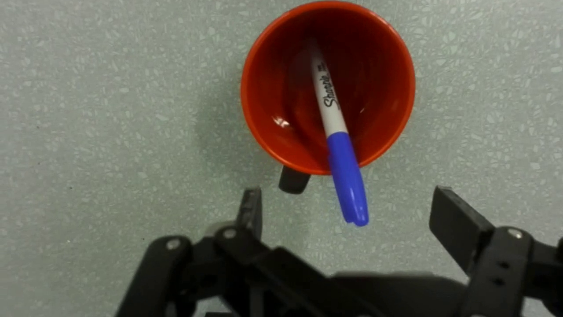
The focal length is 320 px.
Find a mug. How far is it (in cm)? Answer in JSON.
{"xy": [274, 106], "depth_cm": 22.5}
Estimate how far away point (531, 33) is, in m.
0.224
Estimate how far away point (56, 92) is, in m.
0.267
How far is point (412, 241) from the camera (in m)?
0.286
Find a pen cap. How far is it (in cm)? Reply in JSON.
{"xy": [347, 175], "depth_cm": 16.4}
